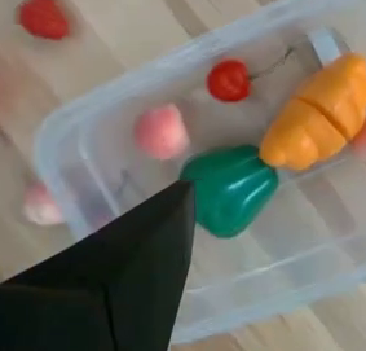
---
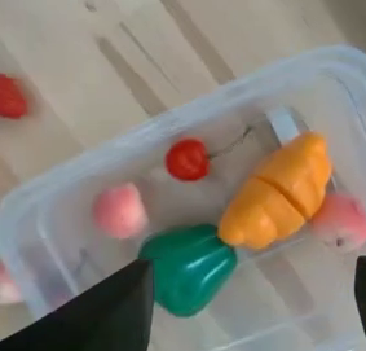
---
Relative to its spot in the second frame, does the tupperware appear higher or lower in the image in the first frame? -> higher
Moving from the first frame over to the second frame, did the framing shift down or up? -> up
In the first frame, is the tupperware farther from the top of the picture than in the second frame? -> no
